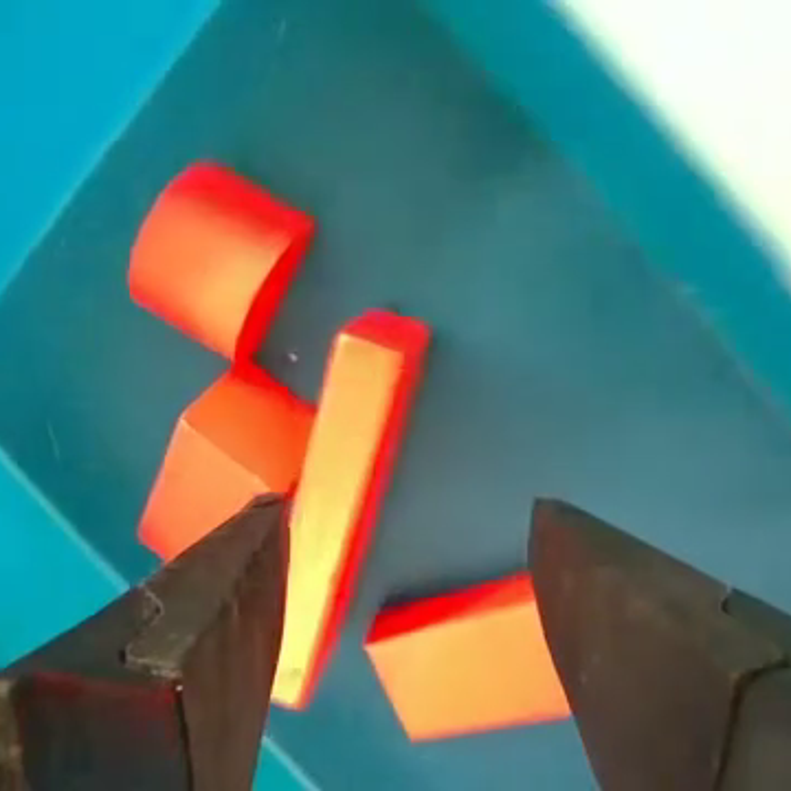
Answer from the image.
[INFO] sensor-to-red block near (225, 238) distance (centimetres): 15.2
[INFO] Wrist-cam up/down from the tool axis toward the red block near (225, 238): up
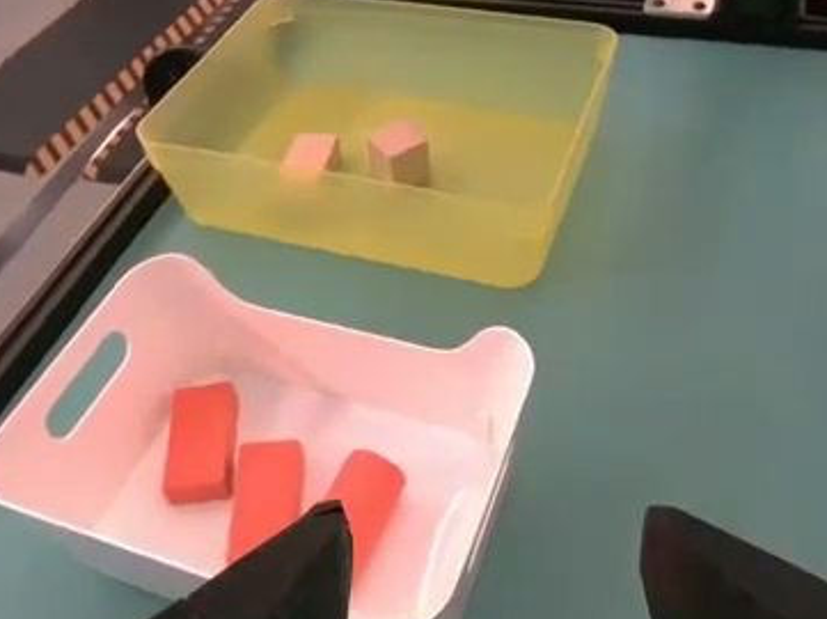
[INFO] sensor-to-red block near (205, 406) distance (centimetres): 37.3
